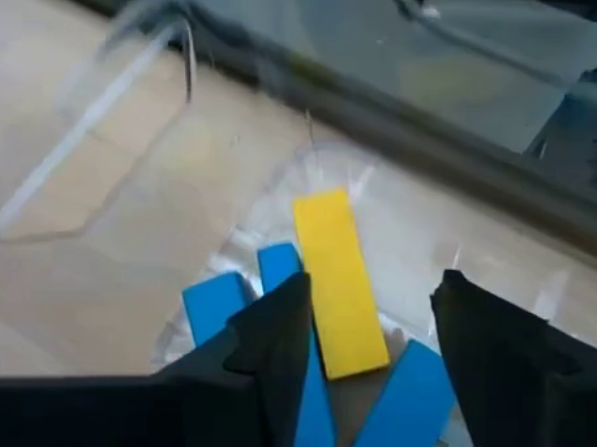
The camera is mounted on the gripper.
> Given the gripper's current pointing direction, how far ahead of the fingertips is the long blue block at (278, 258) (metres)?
Approximately 0.053 m
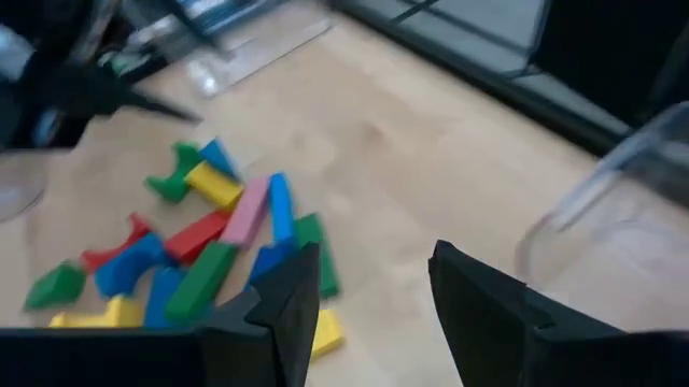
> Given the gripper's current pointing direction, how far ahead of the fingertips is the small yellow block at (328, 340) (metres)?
Approximately 0.098 m
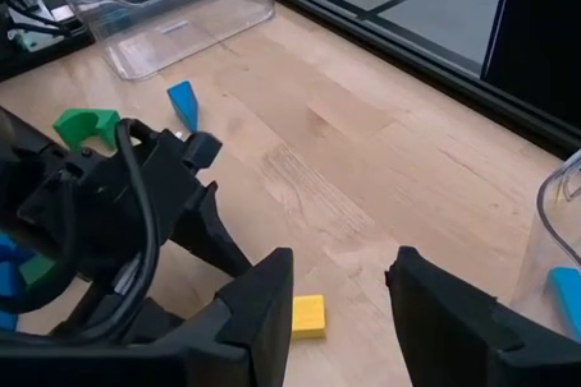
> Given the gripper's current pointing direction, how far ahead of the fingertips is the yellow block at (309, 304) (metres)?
Approximately 0.133 m
